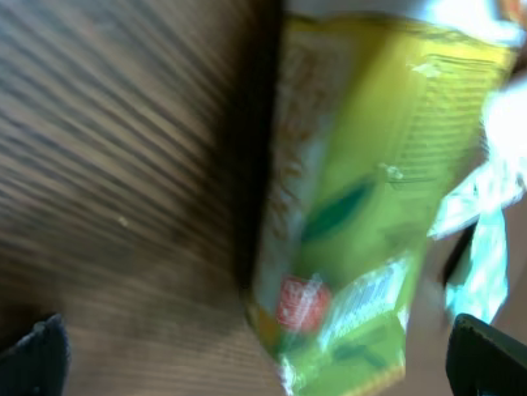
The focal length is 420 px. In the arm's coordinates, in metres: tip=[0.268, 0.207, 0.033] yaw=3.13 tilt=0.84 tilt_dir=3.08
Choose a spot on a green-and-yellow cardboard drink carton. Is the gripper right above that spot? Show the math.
Green-and-yellow cardboard drink carton: pixel (408, 20)
Going straight down, the gripper lands at: (143, 256)
Gap right in the picture ≈ 0.041 m
Gap up in the picture ≈ 0.064 m
Picture right, in the arm's axes = (cos(yaw), sin(yaw)) = (cos(3.13), sin(3.13)) = (-1.000, 0.012)
Picture up, in the arm's axes = (-sin(yaw), cos(yaw)) = (-0.012, -1.000)
Move = gap right × picture right + gap up × picture up = 0.041 × (-1.000, 0.012) + 0.064 × (-0.012, -1.000) = (-0.042, -0.064) m
New position = tip + move = (0.268, 0.207) + (-0.042, -0.064) = (0.226, 0.143) m
Distance to move = √((-0.042)² + (-0.064)²) = 0.077 m
Lined up (within 0.02 m)? 0.077 ≥ 0.02, so no
